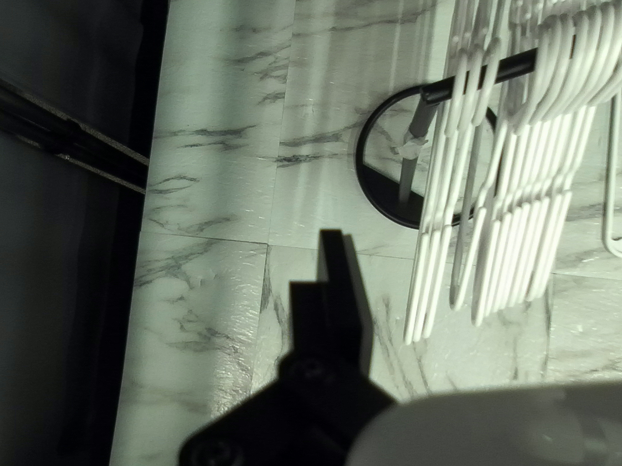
### Give me the depth of the spot at pixel (547, 453). Report lengths in cm. Write numbers in words.
Eight centimetres

### Looking at this photo, what's the depth of the spot at pixel (510, 378) in cm? Write numbers in words.
Sixty-four centimetres

### Is distance camera to the spot at pixel (500, 303) smaller than 27 centimetres?
No

### what depth is the spot at pixel (254, 279) at
Report lengths in cm. Write numbers in words.
Sixty-nine centimetres

### Depth reading at the spot at pixel (21, 72) in cm? Write numbers in words.
Sixty-four centimetres

### Say the depth of the spot at pixel (304, 111). Report lengths in cm. Write numbers in words.
Seventy-one centimetres

### I want to know how far the spot at pixel (361, 312) is from the camera. Report lengths in cm. Write numbers in words.
Twelve centimetres

